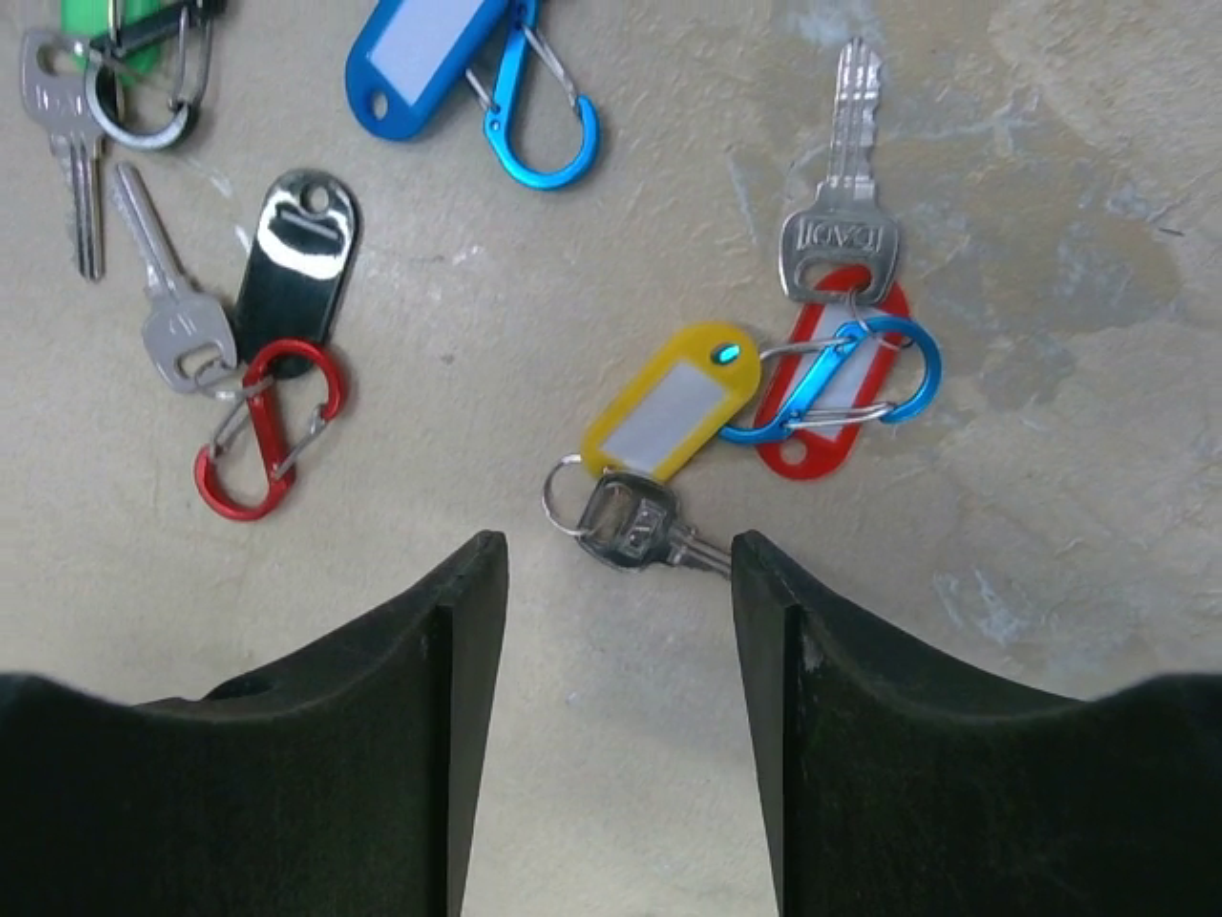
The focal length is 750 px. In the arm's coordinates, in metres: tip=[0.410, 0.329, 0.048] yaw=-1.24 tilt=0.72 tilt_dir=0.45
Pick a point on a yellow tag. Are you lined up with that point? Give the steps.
Yellow tag: at (701, 377)
Where the gripper would land if it went straight down: (631, 515)
Gap right in the image ≈ 0.015 m
Gap up in the image ≈ 0.033 m
Image right, in the arm's axes = (cos(yaw), sin(yaw)) = (cos(-1.24), sin(-1.24)) = (0.325, -0.946)
Image up, in the arm's axes = (-sin(yaw), cos(yaw)) = (0.946, 0.325)
Move = gap right × image right + gap up × image up = 0.015 × (0.325, -0.946) + 0.033 × (0.946, 0.325) = (0.036, -0.003) m
Target = tip + move = (0.410, 0.329) + (0.036, -0.003) = (0.446, 0.326) m
Distance to move = √(0.036² + (-0.003)²) = 0.036 m
Lined up (within 0.02 m)? 0.036 ≥ 0.02, so no
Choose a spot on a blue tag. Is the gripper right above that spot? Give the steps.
Blue tag: at (413, 48)
Where the gripper would land if it went straight down: (631, 515)
Gap right in the image ≈ -0.044 m
Gap up in the image ≈ 0.100 m
Image right, in the arm's axes = (cos(yaw), sin(yaw)) = (cos(-1.24), sin(-1.24)) = (0.325, -0.946)
Image up, in the arm's axes = (-sin(yaw), cos(yaw)) = (0.946, 0.325)
Move = gap right × image right + gap up × image up = -0.044 × (0.325, -0.946) + 0.100 × (0.946, 0.325) = (0.080, 0.074) m
Target = tip + move = (0.410, 0.329) + (0.080, 0.074) = (0.490, 0.403) m
Distance to move = √(0.080² + 0.074²) = 0.109 m
Lined up (within 0.02 m)? 0.109 ≥ 0.02, so no
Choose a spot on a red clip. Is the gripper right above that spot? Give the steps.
Red clip: at (260, 402)
Where the gripper would land if it went straight down: (631, 515)
Gap right in the image ≈ -0.087 m
Gap up in the image ≈ 0.027 m
Image right, in the arm's axes = (cos(yaw), sin(yaw)) = (cos(-1.24), sin(-1.24)) = (0.325, -0.946)
Image up, in the arm's axes = (-sin(yaw), cos(yaw)) = (0.946, 0.325)
Move = gap right × image right + gap up × image up = -0.087 × (0.325, -0.946) + 0.027 × (0.946, 0.325) = (-0.003, 0.091) m
Target = tip + move = (0.410, 0.329) + (-0.003, 0.091) = (0.407, 0.420) m
Distance to move = √((-0.003)² + 0.091²) = 0.091 m
Lined up (within 0.02 m)? 0.091 ≥ 0.02, so no
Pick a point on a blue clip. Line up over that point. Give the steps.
Blue clip: at (524, 37)
Where the gripper would land if it went straight down: (631, 515)
Gap right in the image ≈ -0.021 m
Gap up in the image ≈ 0.102 m
Image right, in the arm's axes = (cos(yaw), sin(yaw)) = (cos(-1.24), sin(-1.24)) = (0.325, -0.946)
Image up, in the arm's axes = (-sin(yaw), cos(yaw)) = (0.946, 0.325)
Move = gap right × image right + gap up × image up = -0.021 × (0.325, -0.946) + 0.102 × (0.946, 0.325) = (0.090, 0.053) m
Target = tip + move = (0.410, 0.329) + (0.090, 0.053) = (0.500, 0.382) m
Distance to move = √(0.090² + 0.053²) = 0.104 m
Lined up before the move (within 0.02 m)? 0.104 ≥ 0.02, so no
